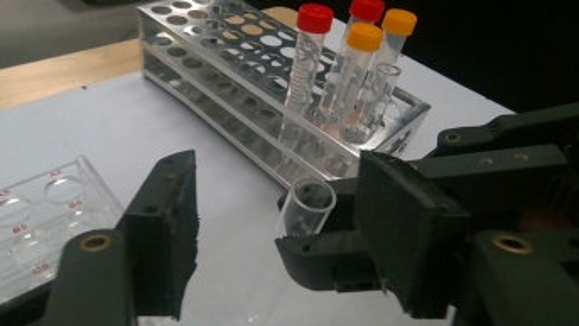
| the red cap at [314, 17] width across | 2 cm |
| distance from the red cap at [314, 17] to the orange cap at [365, 34] | 3 cm |
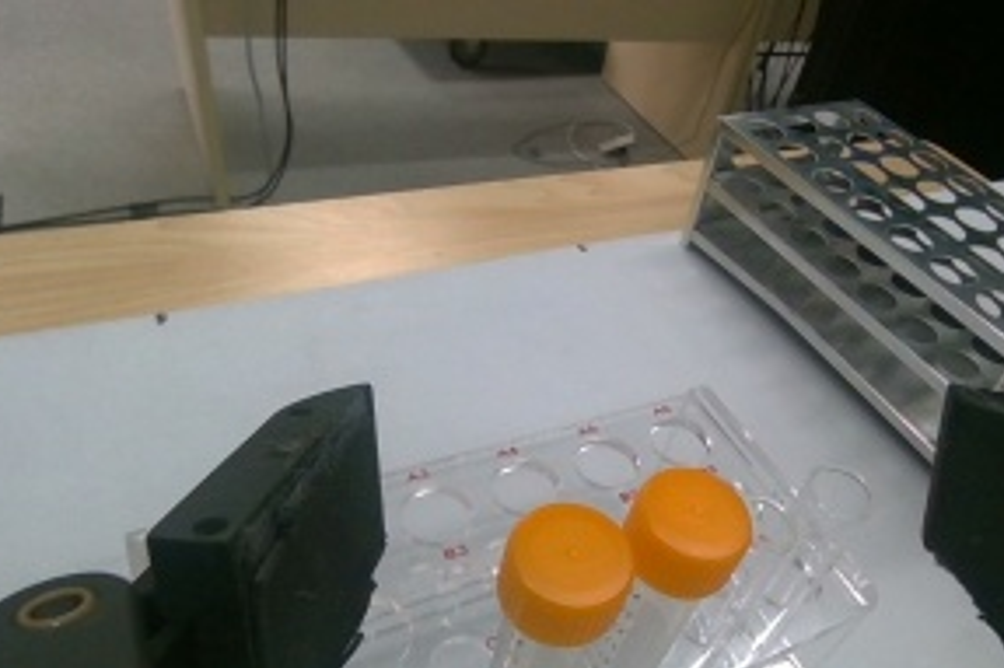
| distance from the orange cap at [564, 585] to the metal rack at [893, 257] | 25 cm |
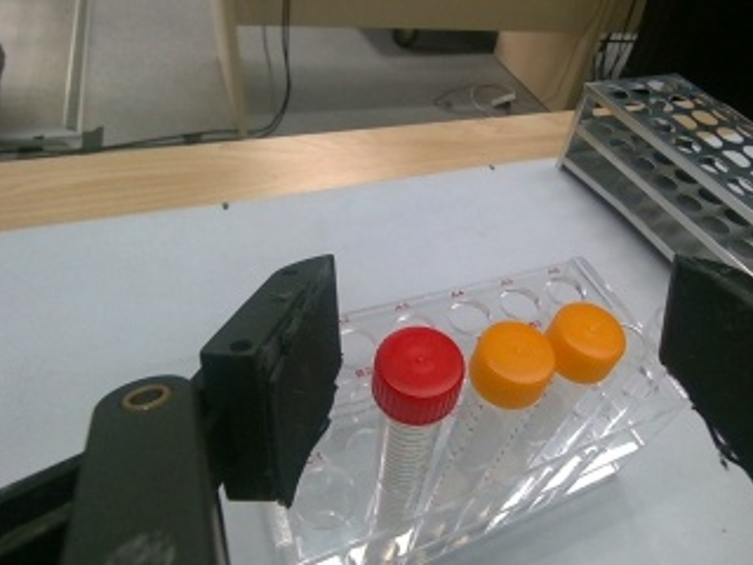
| distance from the red cap at [420, 359] to the orange cap at [514, 354] | 3 cm |
